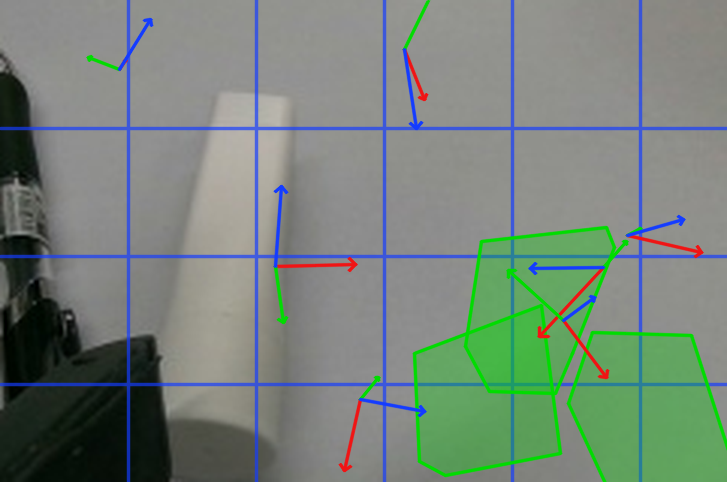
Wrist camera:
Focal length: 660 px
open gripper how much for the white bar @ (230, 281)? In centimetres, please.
2.0 cm
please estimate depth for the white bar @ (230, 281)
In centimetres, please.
12.4 cm
